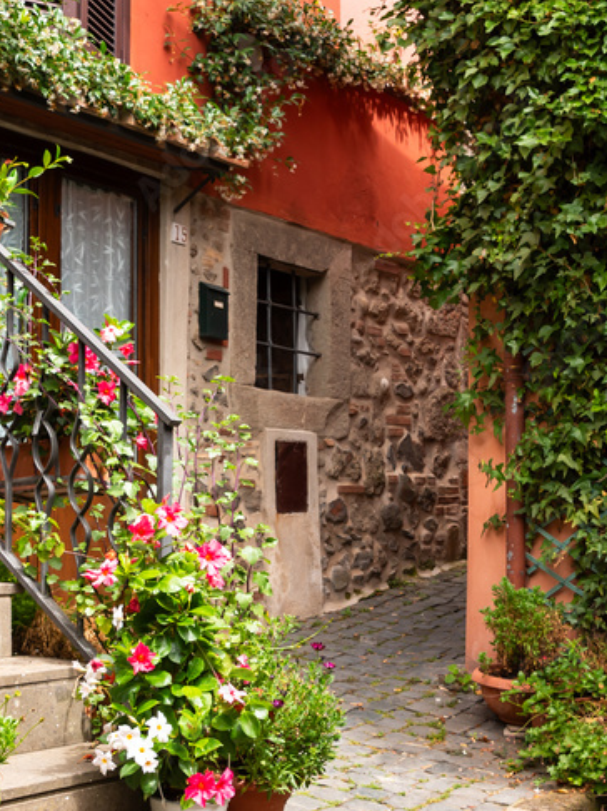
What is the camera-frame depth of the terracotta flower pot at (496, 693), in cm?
567.6
